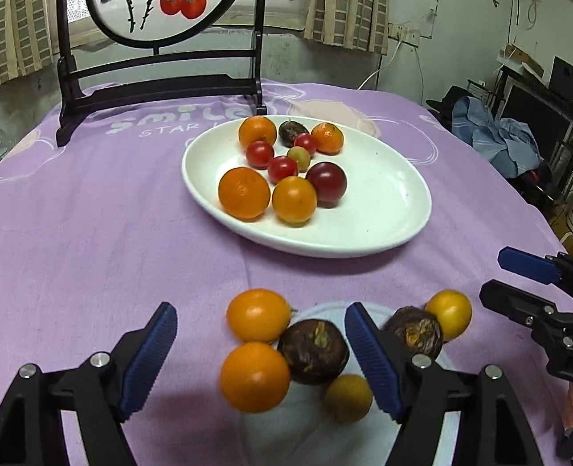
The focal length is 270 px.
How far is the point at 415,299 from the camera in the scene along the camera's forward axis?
198 mm

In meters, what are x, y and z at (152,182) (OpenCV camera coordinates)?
(-0.135, -0.052, 0.252)

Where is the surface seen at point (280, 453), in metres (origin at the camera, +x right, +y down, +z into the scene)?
(0.000, 0.117, 0.111)

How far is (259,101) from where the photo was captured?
39.9 centimetres

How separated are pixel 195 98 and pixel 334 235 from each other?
386 mm

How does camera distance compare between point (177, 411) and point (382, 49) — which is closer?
point (177, 411)

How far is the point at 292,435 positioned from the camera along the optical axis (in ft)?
0.39

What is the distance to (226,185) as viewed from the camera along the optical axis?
0.21 meters

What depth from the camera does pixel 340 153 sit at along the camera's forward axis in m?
0.34

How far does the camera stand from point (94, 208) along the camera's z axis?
0.22 metres

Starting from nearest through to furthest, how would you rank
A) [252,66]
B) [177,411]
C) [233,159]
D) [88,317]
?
[177,411], [88,317], [233,159], [252,66]

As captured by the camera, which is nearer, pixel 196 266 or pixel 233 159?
pixel 196 266

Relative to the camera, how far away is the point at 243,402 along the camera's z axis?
11.1 cm

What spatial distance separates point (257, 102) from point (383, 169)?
223 mm

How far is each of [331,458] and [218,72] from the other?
1117 mm

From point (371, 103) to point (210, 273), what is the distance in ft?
1.60

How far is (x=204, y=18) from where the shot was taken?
297 mm

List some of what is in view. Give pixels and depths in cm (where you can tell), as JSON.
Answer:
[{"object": "round painted screen", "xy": [157, 4]}, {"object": "white plate", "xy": [394, 200], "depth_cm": 27.9}, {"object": "dark red plum", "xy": [327, 178], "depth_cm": 23.1}]
